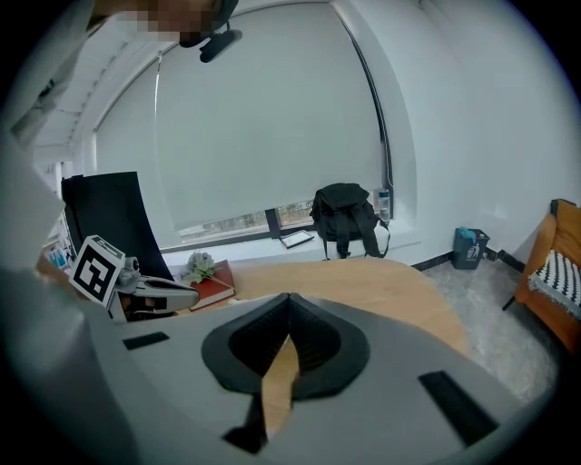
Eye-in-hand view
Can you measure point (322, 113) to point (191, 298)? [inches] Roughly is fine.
42 in
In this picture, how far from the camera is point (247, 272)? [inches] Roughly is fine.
21 in
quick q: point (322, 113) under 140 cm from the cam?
yes
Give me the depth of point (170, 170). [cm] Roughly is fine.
79 cm
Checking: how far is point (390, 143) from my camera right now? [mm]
728 mm
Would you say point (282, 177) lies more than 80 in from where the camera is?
no
